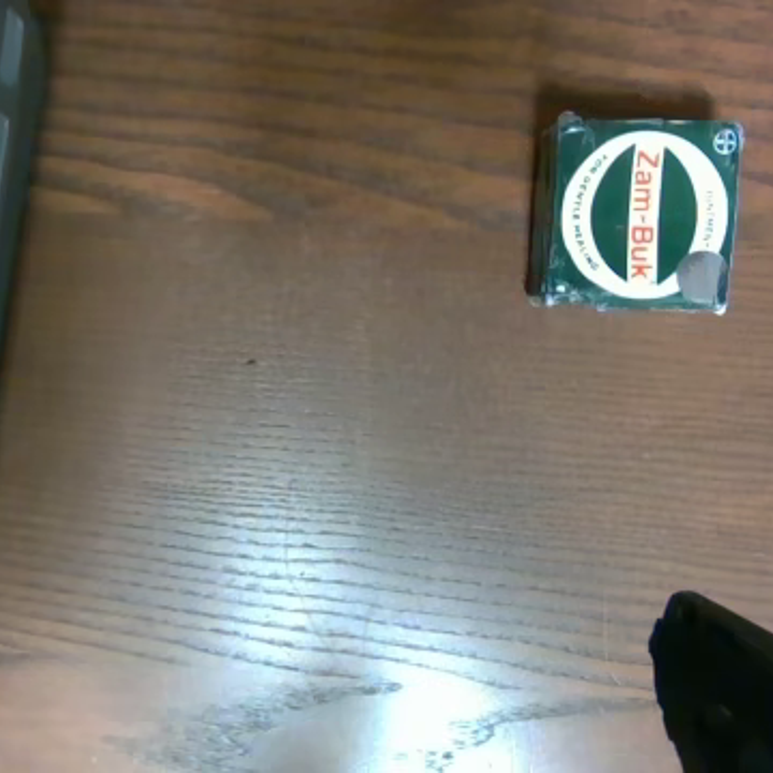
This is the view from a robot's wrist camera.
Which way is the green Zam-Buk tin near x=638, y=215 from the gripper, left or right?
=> right
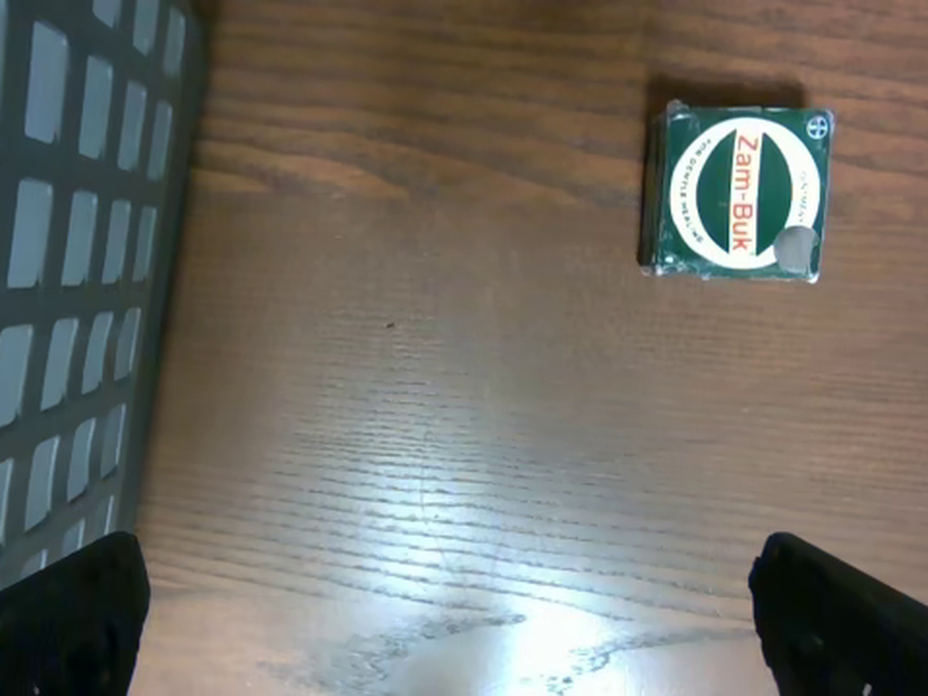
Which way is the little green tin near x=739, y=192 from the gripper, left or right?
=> right
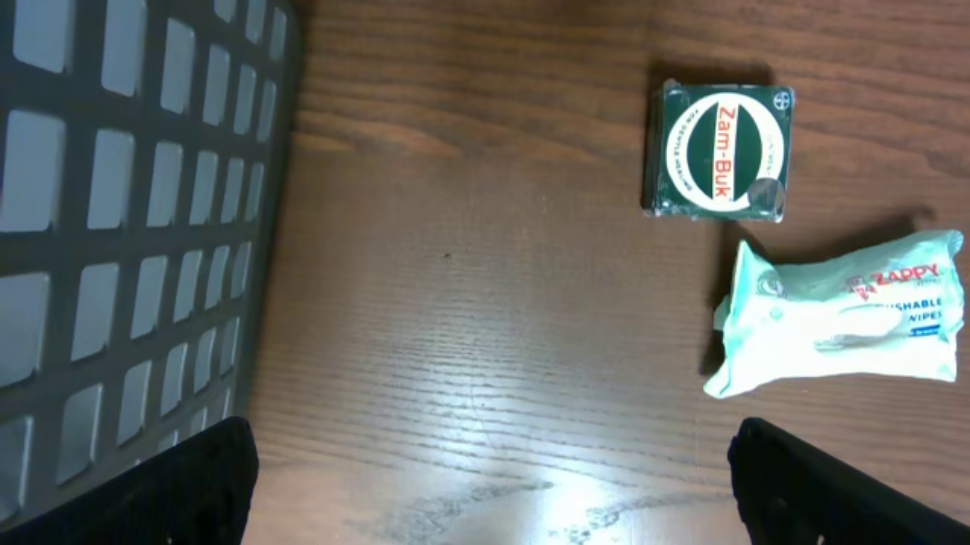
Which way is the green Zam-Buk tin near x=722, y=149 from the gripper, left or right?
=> right
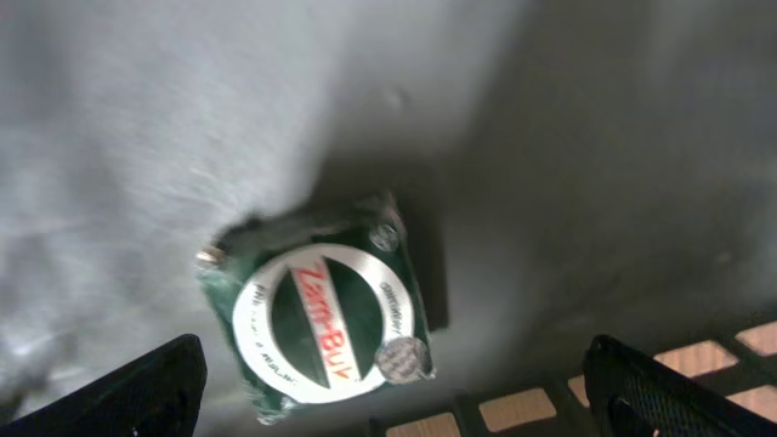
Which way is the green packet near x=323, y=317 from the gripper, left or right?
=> left
